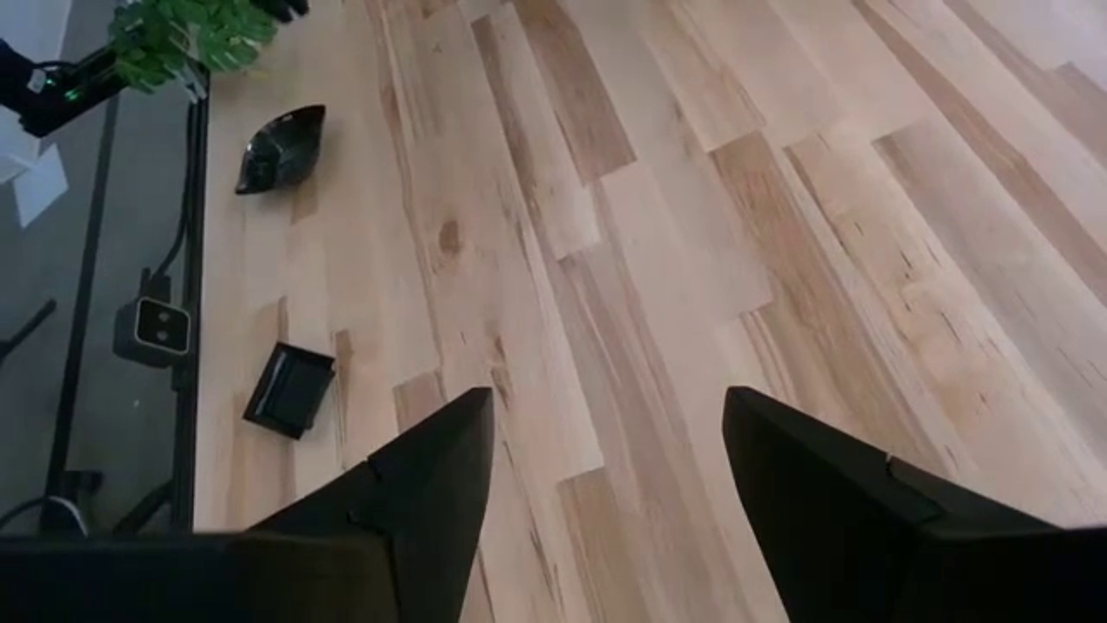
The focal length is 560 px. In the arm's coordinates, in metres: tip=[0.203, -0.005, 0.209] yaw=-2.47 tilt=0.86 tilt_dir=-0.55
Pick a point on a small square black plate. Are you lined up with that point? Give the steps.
Small square black plate: at (298, 374)
Where the gripper would land if lowered straight down: (739, 509)
Error right in the picture: about -0.301 m
Error up in the picture: about 0.102 m
Picture right, in the arm's axes = (cos(yaw), sin(yaw)) = (cos(-2.47), sin(-2.47)) = (-0.783, -0.622)
Picture up, in the arm's axes = (-sin(yaw), cos(yaw)) = (0.622, -0.783)
Move = error right * picture right + error up * picture up = -0.301 * (-0.783, -0.622) + 0.102 * (0.622, -0.783) = (0.299, 0.107) m
Goal = tip + move = (0.203, -0.005) + (0.299, 0.107) = (0.502, 0.102) m
Distance to move = sqrt(0.299^2 + 0.107^2) = 0.318 m
Lined up (within 0.02 m)? 0.318 >= 0.02, so no
